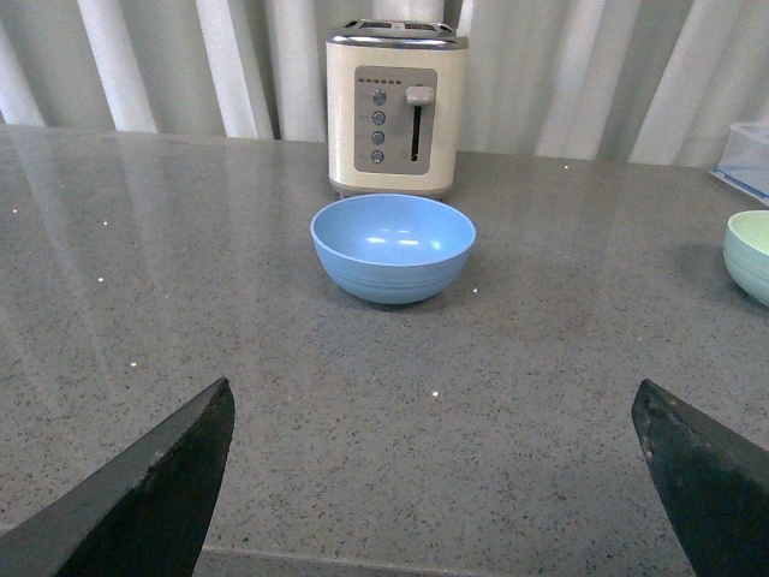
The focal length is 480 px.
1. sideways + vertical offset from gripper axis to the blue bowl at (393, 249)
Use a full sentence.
To center the blue bowl at (393, 249) on the tool axis, the gripper moves 1 mm right and 122 mm down.
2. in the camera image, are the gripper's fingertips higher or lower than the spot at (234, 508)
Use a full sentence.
In the camera image, the gripper's fingertips appear higher than the spot at (234, 508).
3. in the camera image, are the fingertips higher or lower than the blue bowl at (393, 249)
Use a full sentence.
The fingertips are lower in the camera image.
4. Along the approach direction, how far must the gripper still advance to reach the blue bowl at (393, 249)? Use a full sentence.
The axial distance from the jaws to the blue bowl at (393, 249) is 342 mm.
